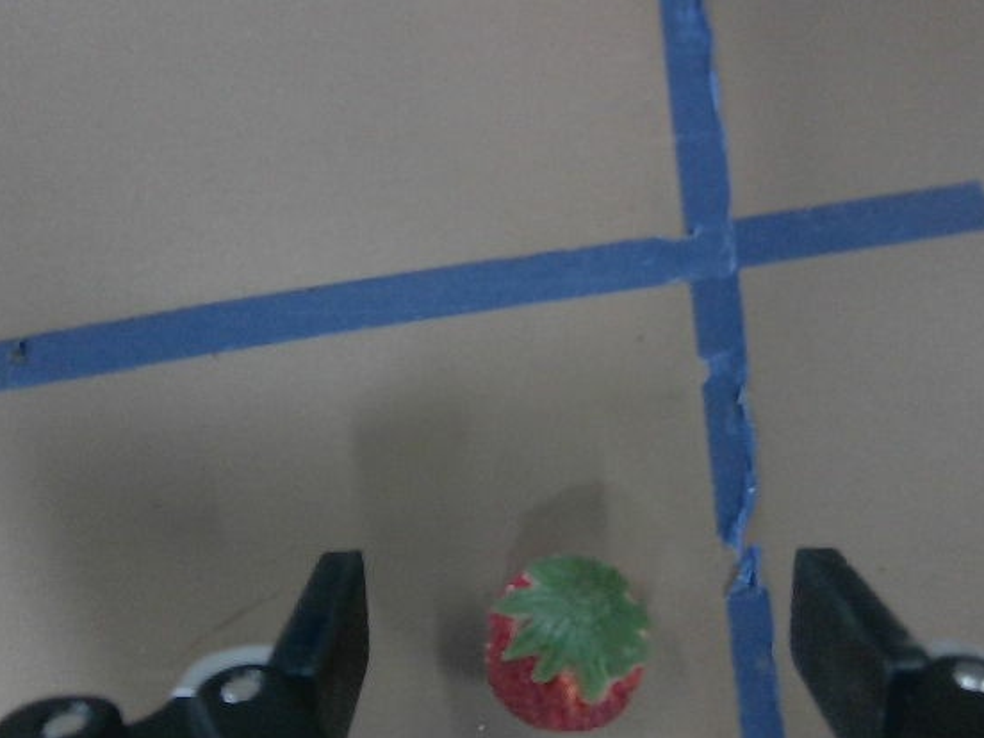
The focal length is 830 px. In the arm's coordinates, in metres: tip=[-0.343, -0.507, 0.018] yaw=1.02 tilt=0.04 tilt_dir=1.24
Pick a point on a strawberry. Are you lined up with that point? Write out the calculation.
Strawberry: pixel (565, 653)
Going straight down, the gripper lands at: (578, 584)
Error right in the image ≈ -0.003 m
Error up in the image ≈ -0.009 m
Image right, in the arm's axes = (cos(yaw), sin(yaw)) = (cos(1.02), sin(1.02)) = (0.523, 0.852)
Image up, in the arm's axes = (-sin(yaw), cos(yaw)) = (-0.852, 0.523)
Move = error right × image right + error up × image up = -0.003 × (0.523, 0.852) + (-0.009) × (-0.852, 0.523) = (0.006, -0.007) m
Target = tip + move = (-0.343, -0.507) + (0.006, -0.007) = (-0.337, -0.514) m
Length of the move = √(0.006² + (-0.007)²) = 0.009 m
Lined up (within 0.02 m)? 0.009 < 0.02, so yes
